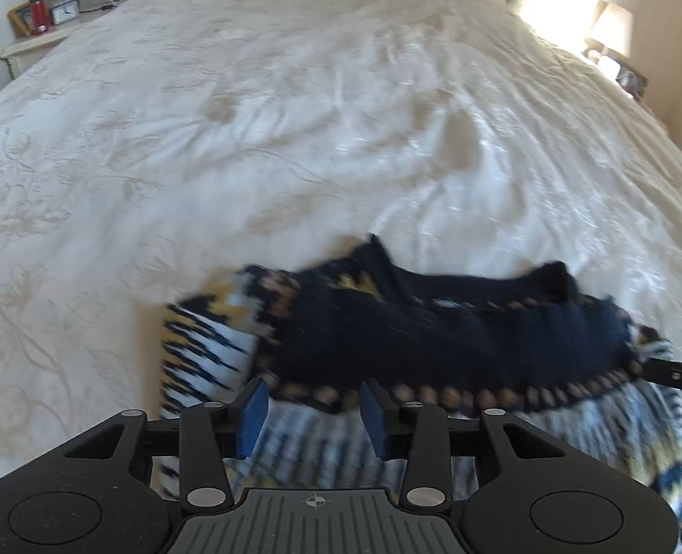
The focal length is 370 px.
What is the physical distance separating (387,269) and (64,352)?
0.23 m

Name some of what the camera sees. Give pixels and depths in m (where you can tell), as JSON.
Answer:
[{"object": "small knitted sweater", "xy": [419, 340], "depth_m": 0.239}, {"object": "nightstand", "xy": [38, 42]}, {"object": "cream bedspread", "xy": [269, 120], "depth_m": 0.372}]

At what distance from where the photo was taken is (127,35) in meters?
0.52

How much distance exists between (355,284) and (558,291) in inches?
7.17

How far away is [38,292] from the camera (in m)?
0.21

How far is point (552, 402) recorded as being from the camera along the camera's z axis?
0.737ft

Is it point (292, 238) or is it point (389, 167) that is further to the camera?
point (389, 167)

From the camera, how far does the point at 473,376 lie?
228 millimetres

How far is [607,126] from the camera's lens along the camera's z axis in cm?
63.3

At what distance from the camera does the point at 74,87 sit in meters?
0.39

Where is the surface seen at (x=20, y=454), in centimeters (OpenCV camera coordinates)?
(-19.7, 10.6, 14.4)

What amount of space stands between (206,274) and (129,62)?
46.0 cm

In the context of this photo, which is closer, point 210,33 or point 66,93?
point 66,93

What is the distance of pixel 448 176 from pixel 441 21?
30.12 inches

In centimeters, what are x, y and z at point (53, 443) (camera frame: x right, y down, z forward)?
(-17.3, 9.8, 15.7)

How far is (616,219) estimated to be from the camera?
389 mm

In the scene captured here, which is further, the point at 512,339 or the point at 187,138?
the point at 187,138

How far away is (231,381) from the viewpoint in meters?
0.20
